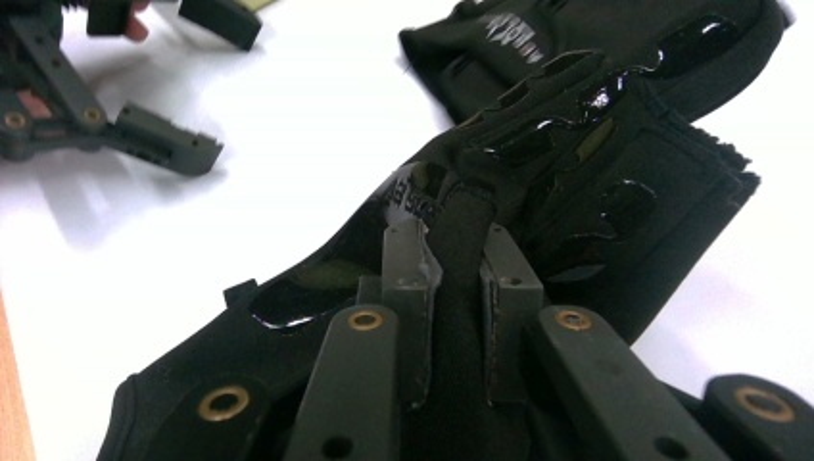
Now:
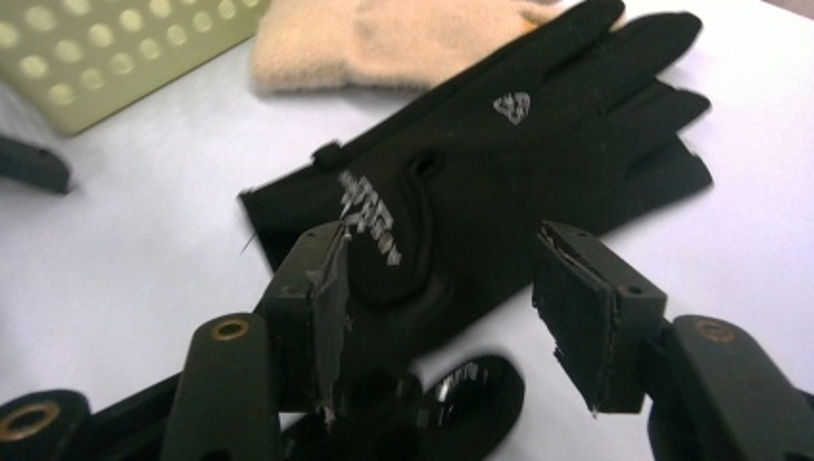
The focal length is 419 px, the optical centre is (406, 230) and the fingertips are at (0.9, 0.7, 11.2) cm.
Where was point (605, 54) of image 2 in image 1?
out of view
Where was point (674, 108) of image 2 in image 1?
out of view
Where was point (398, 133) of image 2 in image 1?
out of view
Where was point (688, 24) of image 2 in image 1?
out of view
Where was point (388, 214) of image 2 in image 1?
[530, 29]
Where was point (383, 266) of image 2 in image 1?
[522, 63]
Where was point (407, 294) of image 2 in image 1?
[540, 75]
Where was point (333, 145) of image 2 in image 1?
[469, 2]
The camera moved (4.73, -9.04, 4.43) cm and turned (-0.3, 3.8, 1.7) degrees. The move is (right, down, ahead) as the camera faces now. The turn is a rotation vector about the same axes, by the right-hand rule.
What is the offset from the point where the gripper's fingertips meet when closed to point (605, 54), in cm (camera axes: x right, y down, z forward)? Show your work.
Match in image 1: out of view, so can't triangulate
Depth by eye: about 18.2 cm
Right of the camera = (x - centre x) * depth / focal length = (605 - 406) * 18.2 / 419 = 8.6 cm
Down from the camera = (y - centre y) * depth / focal length = (54 - 230) * 18.2 / 419 = -7.6 cm
Offset = (right, down, depth) - fingertips = (8.6, -7.6, 18.2) - (0.9, 0.7, 11.2) = (7.7, -8.3, 7.0) cm
Would the fingertips close on that exact spot? no
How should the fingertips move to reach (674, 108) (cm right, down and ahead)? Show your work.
Match in image 1: out of view, so can't triangulate
Depth by eye: about 17.2 cm
Right of the camera = (x - centre x) * depth / focal length = (674 - 406) * 17.2 / 419 = 11.0 cm
Down from the camera = (y - centre y) * depth / focal length = (108 - 230) * 17.2 / 419 = -5.0 cm
Offset = (right, down, depth) - fingertips = (11.0, -5.0, 17.2) - (0.9, 0.7, 11.2) = (10.1, -5.7, 6.0) cm
Would the fingertips close on that exact spot? no
